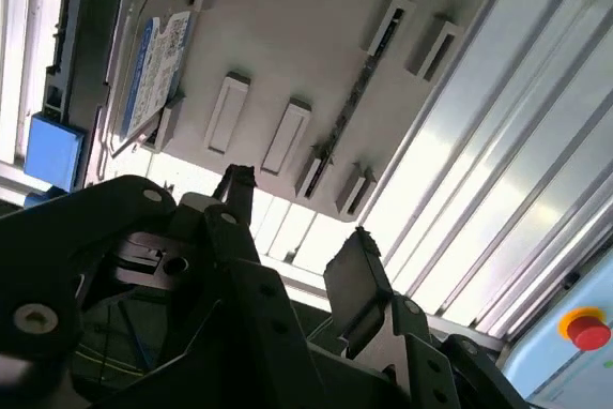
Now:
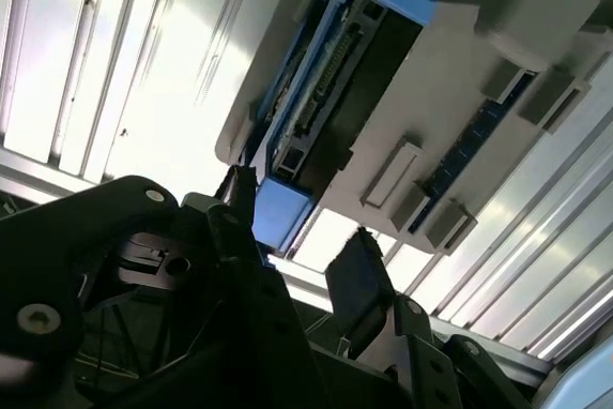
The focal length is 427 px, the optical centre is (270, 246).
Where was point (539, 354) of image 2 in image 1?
[489, 331]
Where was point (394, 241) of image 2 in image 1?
[306, 211]
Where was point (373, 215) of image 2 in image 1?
[277, 183]
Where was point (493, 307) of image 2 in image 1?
[429, 279]
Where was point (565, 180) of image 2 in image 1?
[478, 137]
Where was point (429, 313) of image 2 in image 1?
hidden
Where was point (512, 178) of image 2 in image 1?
[420, 138]
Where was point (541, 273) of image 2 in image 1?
[473, 240]
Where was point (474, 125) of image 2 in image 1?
[359, 82]
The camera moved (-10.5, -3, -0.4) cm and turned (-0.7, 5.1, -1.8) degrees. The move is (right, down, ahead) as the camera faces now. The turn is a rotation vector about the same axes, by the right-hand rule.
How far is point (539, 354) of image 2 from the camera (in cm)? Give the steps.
In image 1: (489, 331)
Lens distortion: small
Corrected for the turn = (489, 331) rotated by (0.7, -5.1, 1.8) degrees = (440, 328)
Disparity in x = 440 - 539 = -99 px
Pixels from centre = 440 - 270 = 170 px
Depth = (focal length * move right - pixels from centre * move ahead) / disparity = (427 * (-10.5) - 170 * (-0.4)) / (-99) = (-4483.5 - (-68)) / (-99) = -4415.5 / (-99) = 44.6 cm
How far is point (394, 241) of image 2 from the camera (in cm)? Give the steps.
In image 1: (306, 211)
Lens distortion: small
Corrected for the turn = (306, 211) rotated by (0.7, -5.1, 1.8) degrees = (269, 206)
Disparity in x = 269 - 394 = -125 px
Pixels from centre = 269 - 270 = -1 px
Depth = (focal length * move right - pixels from centre * move ahead) / disparity = (427 * (-10.5) - (-1) * (-0.4)) / (-125) = (-4483.5 - 0.4) / (-125) = -4483.9 / (-125) = 35.9 cm
